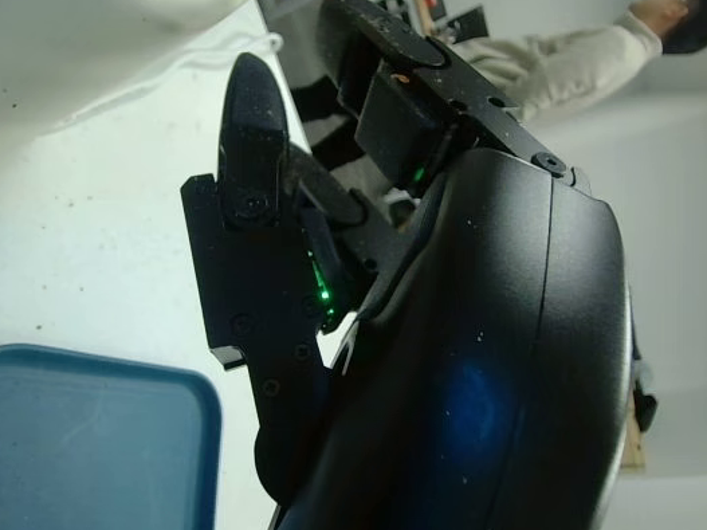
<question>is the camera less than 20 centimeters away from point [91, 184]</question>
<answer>Nope</answer>
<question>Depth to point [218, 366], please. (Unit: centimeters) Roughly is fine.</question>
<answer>That's 30 centimeters.</answer>
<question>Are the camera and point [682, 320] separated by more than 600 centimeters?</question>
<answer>Nope</answer>
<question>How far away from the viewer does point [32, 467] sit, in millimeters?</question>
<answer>It's roughly 178 millimeters from the lens.</answer>
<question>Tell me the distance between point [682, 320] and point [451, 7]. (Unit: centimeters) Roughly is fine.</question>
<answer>My estimate is 304 centimeters.</answer>
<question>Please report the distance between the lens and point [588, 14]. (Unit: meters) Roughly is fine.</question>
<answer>The depth is 2.99 meters.</answer>
